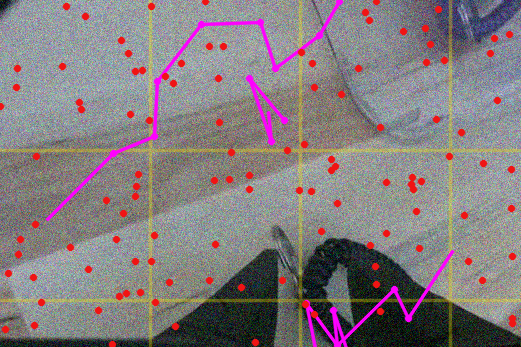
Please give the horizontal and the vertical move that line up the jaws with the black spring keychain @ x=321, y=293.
Roughly 0.004 meters to the right and 0.022 meters down.
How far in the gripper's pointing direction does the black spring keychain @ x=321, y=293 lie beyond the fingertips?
Approx. 0.019 meters.
